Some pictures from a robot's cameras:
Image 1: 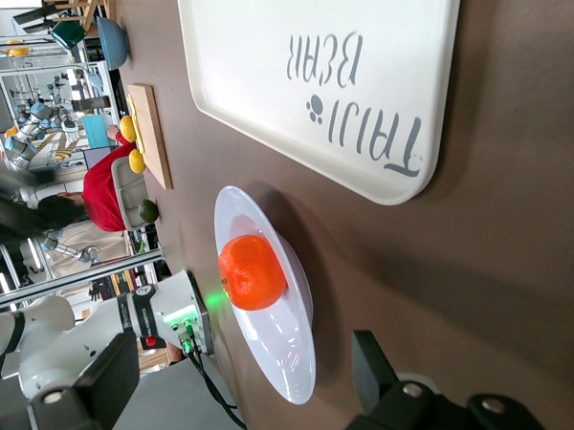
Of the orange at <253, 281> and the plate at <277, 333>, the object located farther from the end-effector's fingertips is the plate.
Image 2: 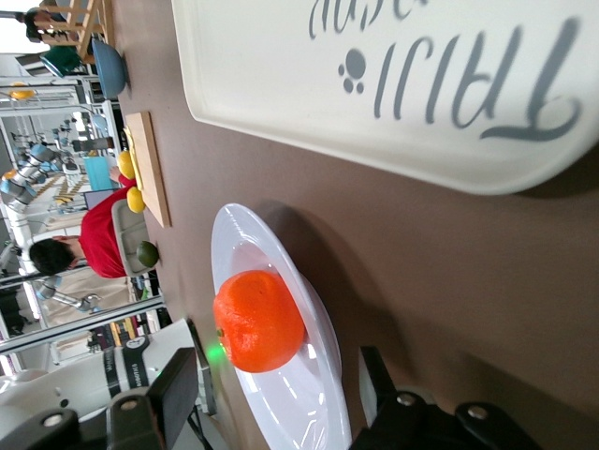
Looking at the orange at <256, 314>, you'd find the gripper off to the right in this shot.
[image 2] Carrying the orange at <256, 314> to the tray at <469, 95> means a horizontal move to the right in the frame.
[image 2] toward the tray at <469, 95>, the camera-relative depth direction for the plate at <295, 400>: closer
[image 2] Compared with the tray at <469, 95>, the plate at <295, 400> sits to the left in the photo.
